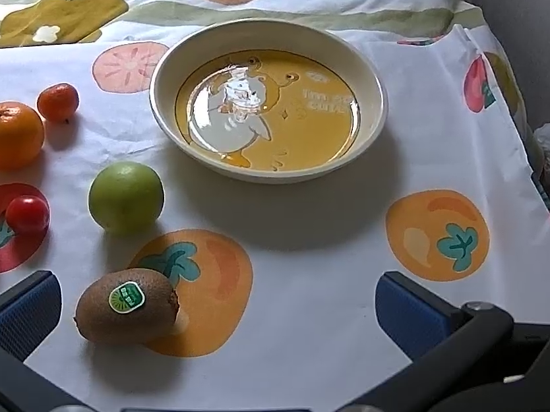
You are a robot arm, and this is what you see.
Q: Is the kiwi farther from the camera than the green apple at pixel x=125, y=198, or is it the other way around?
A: The green apple.
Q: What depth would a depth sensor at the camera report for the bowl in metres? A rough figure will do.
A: Approximately 0.44 m.
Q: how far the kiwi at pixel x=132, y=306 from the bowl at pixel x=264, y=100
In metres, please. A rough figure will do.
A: Approximately 0.23 m.
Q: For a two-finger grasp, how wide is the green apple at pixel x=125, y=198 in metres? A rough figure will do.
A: Approximately 0.05 m.
